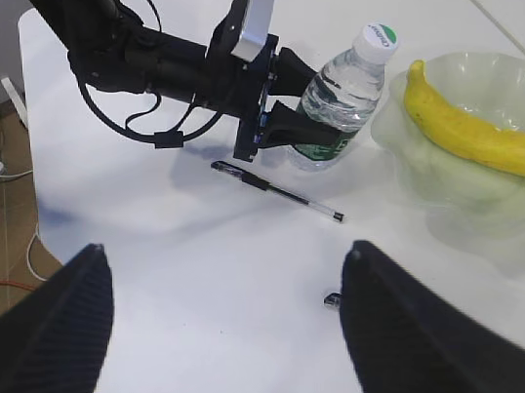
**Wedging a spacer between the pen at (x=221, y=166) and the banana at (x=504, y=149), should it be placed just left or right of the pen at (x=221, y=166) in the image?**
right

**If you stood behind the lens, would the banana at (x=504, y=149) be on your right compared to the pen at (x=221, y=166)?**
yes

